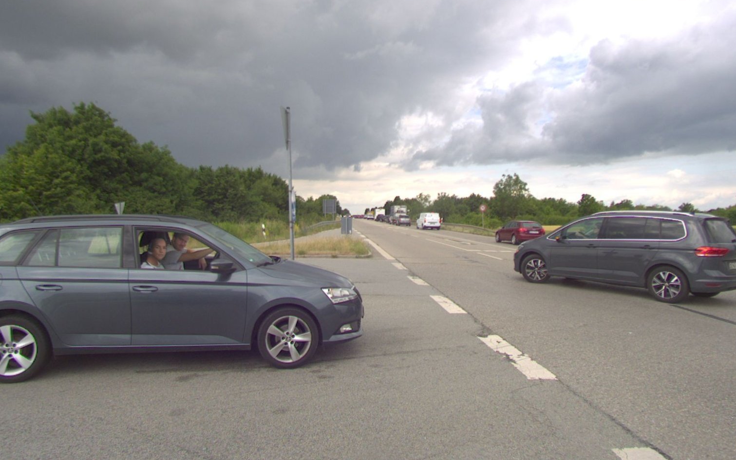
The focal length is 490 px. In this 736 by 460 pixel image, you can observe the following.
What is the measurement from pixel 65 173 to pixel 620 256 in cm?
3350

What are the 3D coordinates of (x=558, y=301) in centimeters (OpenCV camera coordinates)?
(340, 123, 884)

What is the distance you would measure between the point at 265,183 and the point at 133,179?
14182 millimetres

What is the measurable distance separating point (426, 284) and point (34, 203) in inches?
1154

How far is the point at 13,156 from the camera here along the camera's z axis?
110 ft

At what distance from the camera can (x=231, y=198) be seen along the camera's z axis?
42.9 metres

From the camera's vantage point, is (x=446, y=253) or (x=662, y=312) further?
(x=446, y=253)

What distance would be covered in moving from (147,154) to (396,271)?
3112cm

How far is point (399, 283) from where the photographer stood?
35.5 feet

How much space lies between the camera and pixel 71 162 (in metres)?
31.9

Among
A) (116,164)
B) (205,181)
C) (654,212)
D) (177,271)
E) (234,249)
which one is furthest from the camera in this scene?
(205,181)

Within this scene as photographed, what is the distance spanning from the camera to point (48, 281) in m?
4.26

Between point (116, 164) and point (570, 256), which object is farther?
point (116, 164)

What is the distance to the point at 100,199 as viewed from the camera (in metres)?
33.5

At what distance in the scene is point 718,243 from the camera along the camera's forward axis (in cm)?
849

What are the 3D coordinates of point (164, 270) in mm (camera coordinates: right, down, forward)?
(-1940, 373, 4579)

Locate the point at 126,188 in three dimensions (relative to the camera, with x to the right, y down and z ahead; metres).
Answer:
(-17.81, -3.00, 35.18)

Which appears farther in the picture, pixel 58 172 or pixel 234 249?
pixel 58 172

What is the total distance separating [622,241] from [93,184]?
34.1 meters

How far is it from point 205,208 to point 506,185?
108ft

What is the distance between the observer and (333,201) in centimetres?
7497

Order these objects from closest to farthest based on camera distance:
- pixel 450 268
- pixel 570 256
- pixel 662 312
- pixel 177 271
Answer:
1. pixel 177 271
2. pixel 662 312
3. pixel 570 256
4. pixel 450 268

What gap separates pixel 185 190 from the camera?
127ft
